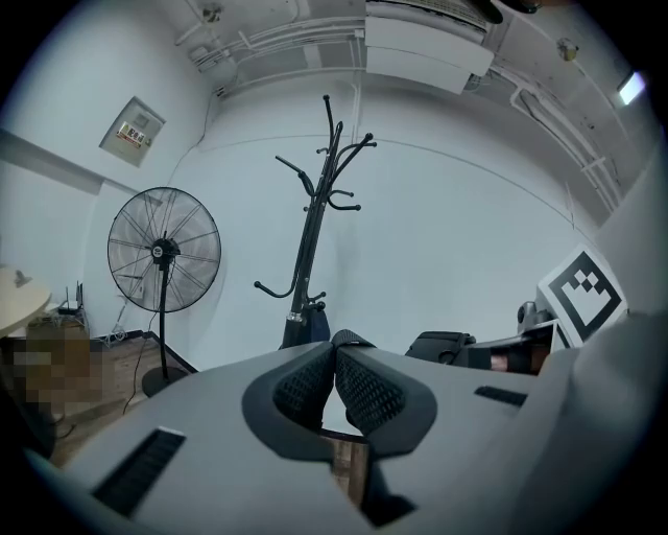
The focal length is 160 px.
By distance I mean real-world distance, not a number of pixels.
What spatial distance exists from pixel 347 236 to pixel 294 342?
2.182ft

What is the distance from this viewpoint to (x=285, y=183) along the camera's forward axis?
1.050m

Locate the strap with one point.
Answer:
(349, 339)

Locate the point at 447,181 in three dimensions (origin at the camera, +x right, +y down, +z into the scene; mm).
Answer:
(831, -615, 925)

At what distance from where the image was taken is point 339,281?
91.7cm

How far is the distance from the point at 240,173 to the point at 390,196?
1223mm

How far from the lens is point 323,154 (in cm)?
104.8

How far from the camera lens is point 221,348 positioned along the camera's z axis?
3.207 feet

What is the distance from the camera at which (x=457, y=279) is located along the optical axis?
0.848m

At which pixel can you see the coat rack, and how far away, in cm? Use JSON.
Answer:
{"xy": [309, 240], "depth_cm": 50.4}

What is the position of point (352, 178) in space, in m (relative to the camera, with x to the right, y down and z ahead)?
(0.130, -0.598, 0.995)

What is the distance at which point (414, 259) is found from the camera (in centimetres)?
89.1

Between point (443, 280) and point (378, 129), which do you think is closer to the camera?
point (443, 280)

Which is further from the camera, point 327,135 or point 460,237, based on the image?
point 327,135

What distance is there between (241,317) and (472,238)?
5.480ft

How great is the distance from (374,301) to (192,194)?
190.2 centimetres

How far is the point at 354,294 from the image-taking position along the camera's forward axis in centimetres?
90.2

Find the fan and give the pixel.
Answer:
(164, 252)

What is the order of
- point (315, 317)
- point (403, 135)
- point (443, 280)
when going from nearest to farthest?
point (315, 317) < point (443, 280) < point (403, 135)

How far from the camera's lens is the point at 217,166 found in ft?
3.872
